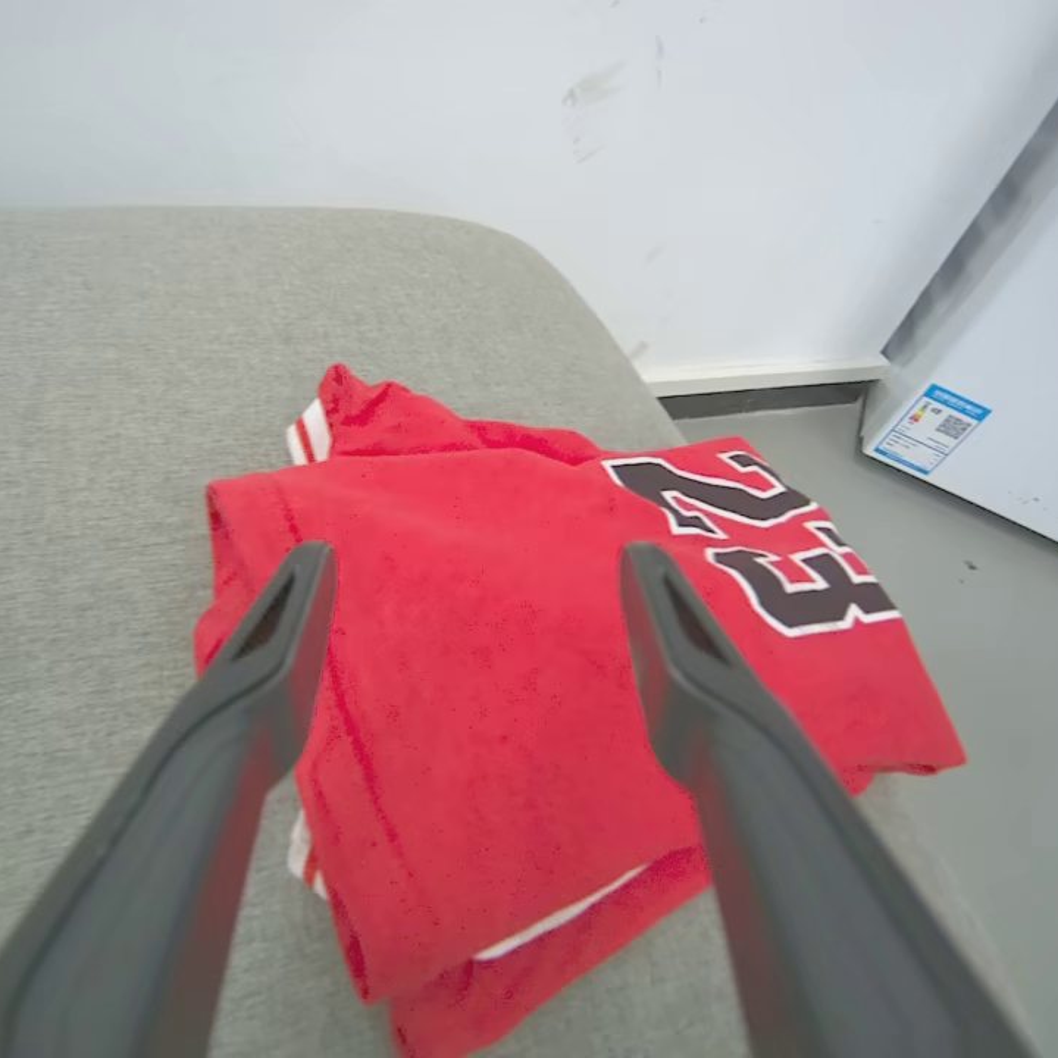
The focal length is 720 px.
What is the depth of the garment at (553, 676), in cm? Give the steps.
True span ≈ 18.8 cm
Endpoints: (378, 384), (687, 900)
Apparent span = √((687 - 378)² + (900 - 384)²) = 601 px
Depth = focal length · true span / apparent span = 720 · 18.8 / 601 = 22.5 cm
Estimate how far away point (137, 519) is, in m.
0.230
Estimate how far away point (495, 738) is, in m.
0.180
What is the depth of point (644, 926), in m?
0.177
